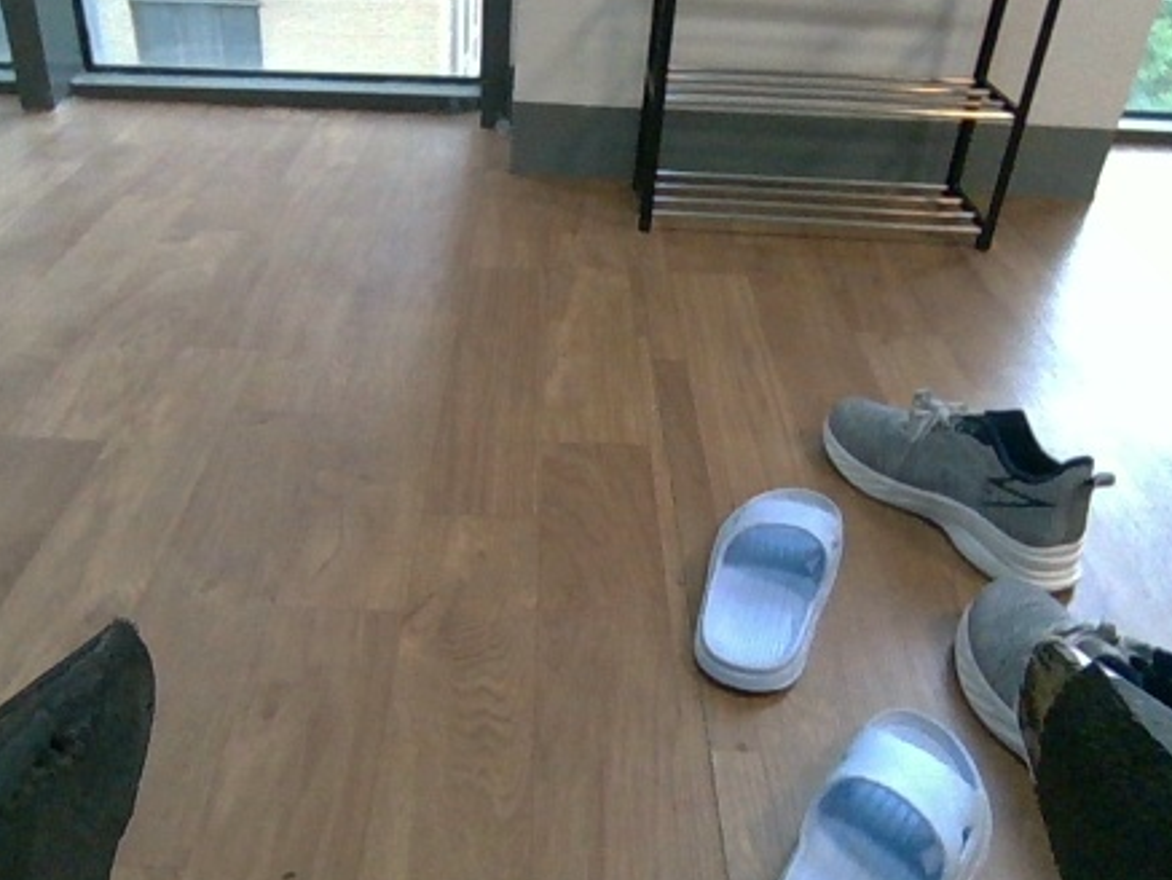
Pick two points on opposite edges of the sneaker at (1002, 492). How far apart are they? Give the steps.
Actual size ≈ 23.2 cm
Edge pixels: (864, 400), (1083, 546)
Apparent size = √((1083 − 864)² + (546 − 400)²) = 263 px
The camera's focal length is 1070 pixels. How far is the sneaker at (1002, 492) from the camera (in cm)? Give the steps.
Distance from the camera = focal length × actual size / apparent size = 1070 × 23.2 / 263 = 94.4 cm
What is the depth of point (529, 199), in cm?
160.6
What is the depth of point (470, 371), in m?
1.146
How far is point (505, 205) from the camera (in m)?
1.581
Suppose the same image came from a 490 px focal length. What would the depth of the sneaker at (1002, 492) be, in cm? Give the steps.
Distance from the camera = focal length × actual size / apparent size = 490 × 23.2 / 263 = 43.2 cm
